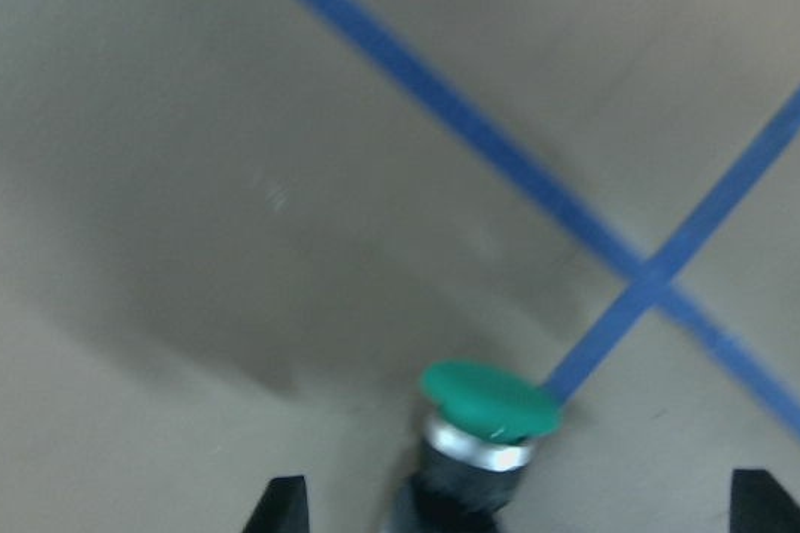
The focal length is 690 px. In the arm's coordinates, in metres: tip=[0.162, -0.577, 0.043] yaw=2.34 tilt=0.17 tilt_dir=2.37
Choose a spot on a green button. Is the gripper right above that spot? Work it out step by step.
Green button: pixel (483, 401)
Going straight down, the gripper lands at: (495, 453)
Gap right in the picture ≈ -0.003 m
Gap up in the picture ≈ 0.014 m
Picture right, in the arm's axes = (cos(yaw), sin(yaw)) = (cos(2.34), sin(2.34)) = (-0.696, 0.718)
Picture up, in the arm's axes = (-sin(yaw), cos(yaw)) = (-0.718, -0.696)
Move = gap right * picture right + gap up * picture up = -0.003 * (-0.696, 0.718) + 0.014 * (-0.718, -0.696) = (-0.008, -0.012) m
New position = tip + move = (0.162, -0.577) + (-0.008, -0.012) = (0.154, -0.589) m
Length of the move = sqrt((-0.008)^2 + (-0.012)^2) = 0.014 m
Lined up (within 0.02 m)? 0.014 < 0.02, so yes
